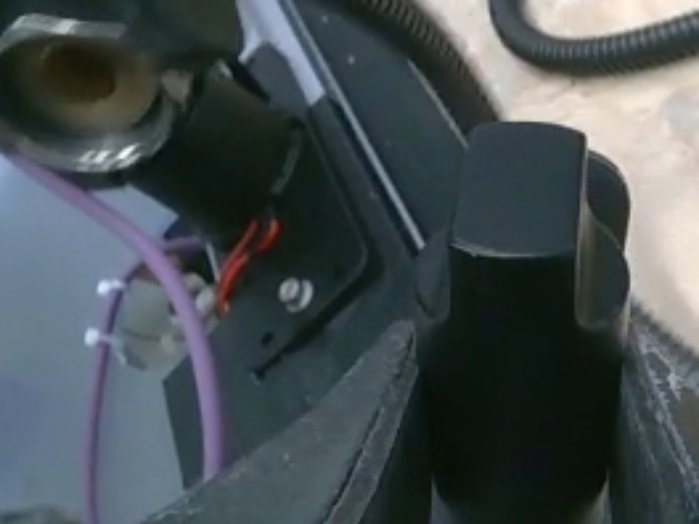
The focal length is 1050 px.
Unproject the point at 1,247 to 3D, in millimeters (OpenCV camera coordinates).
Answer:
(-208, -10, 678)

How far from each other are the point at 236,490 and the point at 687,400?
0.157ft

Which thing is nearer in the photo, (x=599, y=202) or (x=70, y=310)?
(x=599, y=202)

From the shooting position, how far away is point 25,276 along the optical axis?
63.0 cm

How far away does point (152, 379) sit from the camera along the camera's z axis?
0.480m

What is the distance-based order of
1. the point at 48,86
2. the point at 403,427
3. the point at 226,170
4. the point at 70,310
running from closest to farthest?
the point at 403,427, the point at 48,86, the point at 226,170, the point at 70,310

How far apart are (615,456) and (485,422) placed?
1.9 cm

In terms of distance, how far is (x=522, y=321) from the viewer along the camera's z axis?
10.7cm

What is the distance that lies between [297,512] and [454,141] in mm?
348

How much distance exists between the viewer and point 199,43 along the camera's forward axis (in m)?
0.127

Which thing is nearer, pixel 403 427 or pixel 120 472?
pixel 403 427

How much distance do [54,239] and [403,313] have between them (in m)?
0.304

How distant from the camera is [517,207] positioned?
0.106m

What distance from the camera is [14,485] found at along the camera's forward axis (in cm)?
52.1

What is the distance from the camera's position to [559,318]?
10.7 centimetres

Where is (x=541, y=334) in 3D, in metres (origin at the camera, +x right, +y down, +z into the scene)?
(0.020, 0.008, 0.108)

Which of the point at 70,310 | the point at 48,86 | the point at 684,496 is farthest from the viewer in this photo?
the point at 70,310

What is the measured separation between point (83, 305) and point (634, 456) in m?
0.488

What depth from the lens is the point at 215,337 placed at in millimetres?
458

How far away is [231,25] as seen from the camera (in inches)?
5.21

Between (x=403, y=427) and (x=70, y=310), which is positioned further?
(x=70, y=310)

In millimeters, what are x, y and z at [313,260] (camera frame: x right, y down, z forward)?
(-13, -1, 434)

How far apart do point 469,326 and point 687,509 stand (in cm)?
3.5
